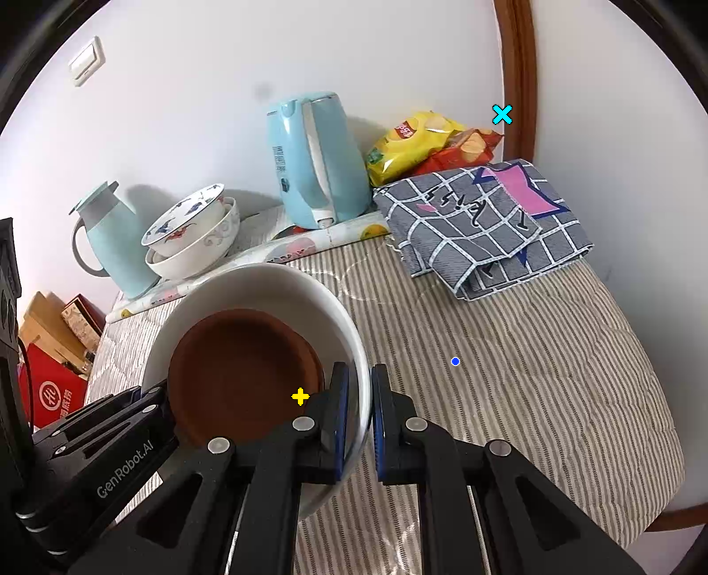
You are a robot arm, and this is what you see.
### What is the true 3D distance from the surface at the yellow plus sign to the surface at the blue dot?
About 18 cm

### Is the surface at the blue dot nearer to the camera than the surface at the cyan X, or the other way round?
The surface at the blue dot

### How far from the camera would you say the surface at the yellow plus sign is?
About 11 cm

